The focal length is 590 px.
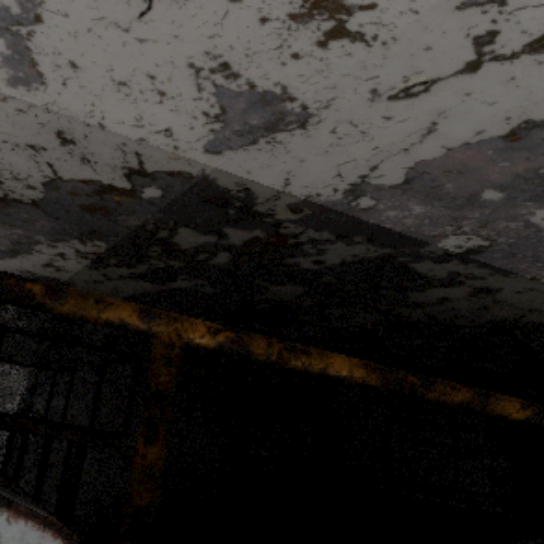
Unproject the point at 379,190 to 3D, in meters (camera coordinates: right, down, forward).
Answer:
(1.11, -0.90, 6.63)

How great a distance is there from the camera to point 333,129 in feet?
18.0

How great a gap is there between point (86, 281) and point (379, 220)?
23.7 feet

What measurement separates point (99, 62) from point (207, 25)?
110 centimetres

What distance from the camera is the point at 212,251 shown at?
9339mm

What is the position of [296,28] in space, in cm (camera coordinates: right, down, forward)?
(14, -174, 422)

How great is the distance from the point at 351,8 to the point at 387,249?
474 cm

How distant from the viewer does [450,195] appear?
21.7 feet

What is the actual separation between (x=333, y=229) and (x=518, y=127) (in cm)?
301

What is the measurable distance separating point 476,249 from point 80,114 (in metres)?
5.22

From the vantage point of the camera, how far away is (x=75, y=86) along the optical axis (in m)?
5.13

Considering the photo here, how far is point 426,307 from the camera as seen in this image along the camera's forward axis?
434 inches

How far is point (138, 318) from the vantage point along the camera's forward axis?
250 cm

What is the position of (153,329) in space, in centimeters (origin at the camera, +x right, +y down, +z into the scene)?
(-53, 24, 254)

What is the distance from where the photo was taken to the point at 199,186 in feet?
23.0

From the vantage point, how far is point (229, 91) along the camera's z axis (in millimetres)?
5038

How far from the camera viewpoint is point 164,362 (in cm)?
253

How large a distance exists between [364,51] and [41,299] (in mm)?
3157
